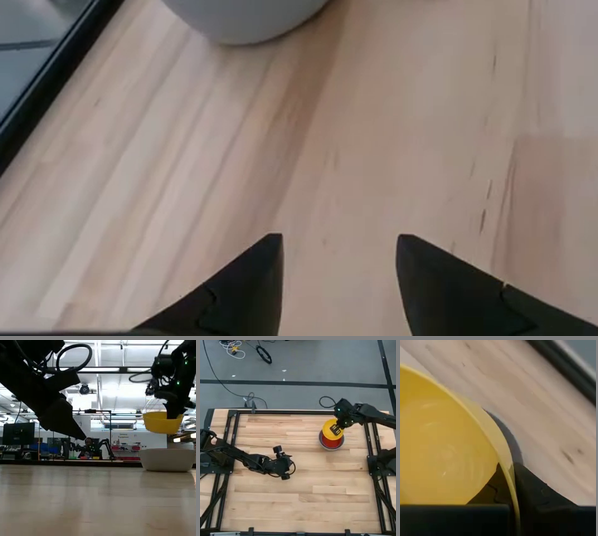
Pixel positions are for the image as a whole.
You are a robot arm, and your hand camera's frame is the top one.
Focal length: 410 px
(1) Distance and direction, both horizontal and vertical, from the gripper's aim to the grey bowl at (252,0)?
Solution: 4.6 centimeters left and 7.8 centimeters up
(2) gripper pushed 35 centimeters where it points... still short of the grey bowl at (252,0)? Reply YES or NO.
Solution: NO
